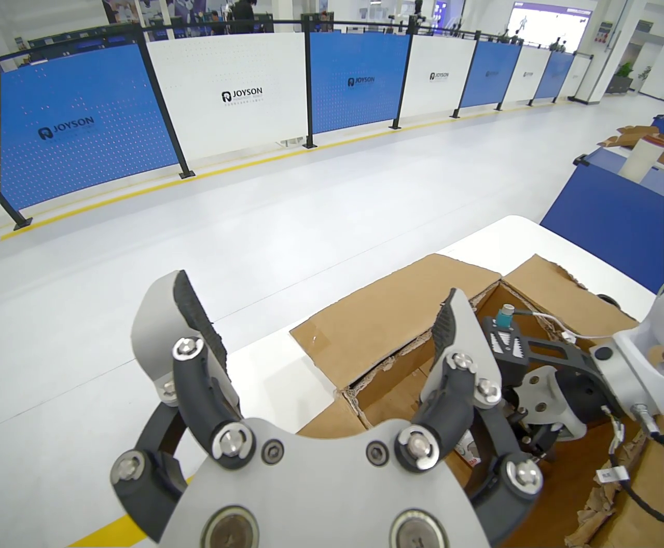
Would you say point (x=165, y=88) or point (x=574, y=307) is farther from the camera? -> point (x=165, y=88)
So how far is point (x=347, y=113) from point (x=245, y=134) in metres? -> 1.30 m
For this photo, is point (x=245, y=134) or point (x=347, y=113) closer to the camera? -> point (x=245, y=134)
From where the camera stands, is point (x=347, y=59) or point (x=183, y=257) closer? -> point (x=183, y=257)
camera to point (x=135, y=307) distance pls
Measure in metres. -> 1.32 m
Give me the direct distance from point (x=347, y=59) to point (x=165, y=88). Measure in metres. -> 1.86 m
